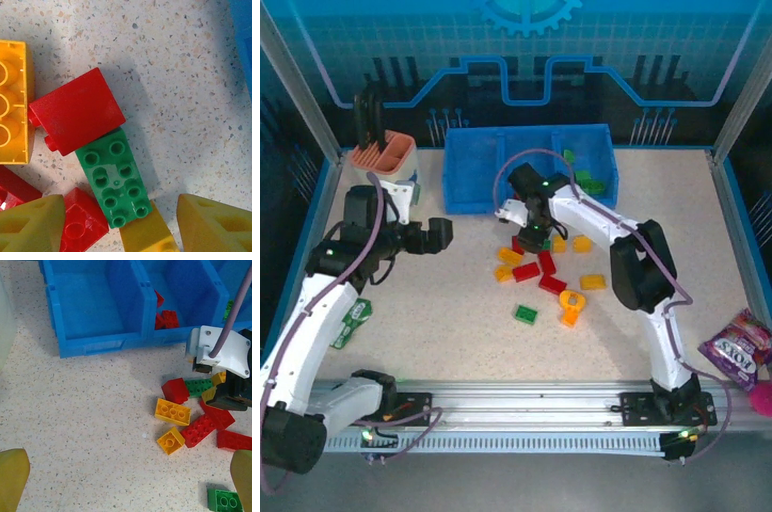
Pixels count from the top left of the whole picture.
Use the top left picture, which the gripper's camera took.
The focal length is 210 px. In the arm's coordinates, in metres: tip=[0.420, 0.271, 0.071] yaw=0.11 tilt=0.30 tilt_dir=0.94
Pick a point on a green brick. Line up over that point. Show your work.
Green brick: pixel (115, 184)
Spot straight below the gripper: (108, 171)
Error right in the picture ~ 0.004 m
Error up in the picture ~ -0.009 m
Picture right, in the arm's axes = (cos(yaw), sin(yaw)) = (cos(0.11), sin(0.11)) = (0.994, 0.110)
Picture up, in the arm's axes = (-sin(yaw), cos(yaw)) = (-0.110, 0.994)
Move = error right * picture right + error up * picture up = 0.004 * (0.994, 0.110) + (-0.009) * (-0.110, 0.994) = (0.005, -0.009) m
New position = tip + move = (0.420, 0.271) + (0.005, -0.009) = (0.425, 0.262) m
Distance to move = sqrt(0.005**2 + (-0.009)**2) = 0.010 m
Lined up before moving (within 0.02 m)? 0.010 < 0.02, so yes
